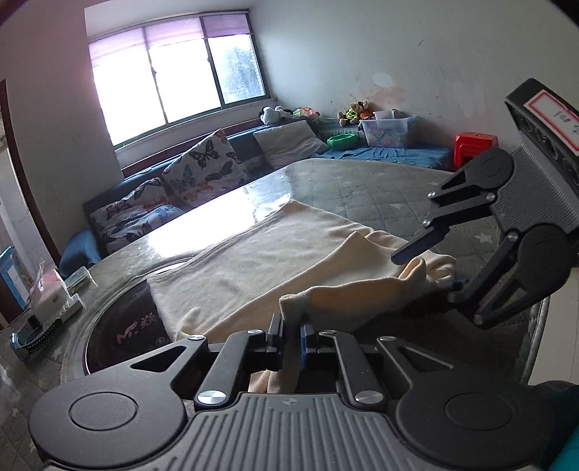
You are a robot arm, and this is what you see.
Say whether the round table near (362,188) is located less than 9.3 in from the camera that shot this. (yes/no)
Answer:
No
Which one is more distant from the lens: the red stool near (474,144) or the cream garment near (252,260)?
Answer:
The red stool
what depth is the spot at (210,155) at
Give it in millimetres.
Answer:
2008 mm
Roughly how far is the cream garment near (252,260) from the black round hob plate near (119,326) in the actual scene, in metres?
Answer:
0.217 m
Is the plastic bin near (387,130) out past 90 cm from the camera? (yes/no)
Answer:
Yes
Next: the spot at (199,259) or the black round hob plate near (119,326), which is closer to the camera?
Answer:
The black round hob plate near (119,326)
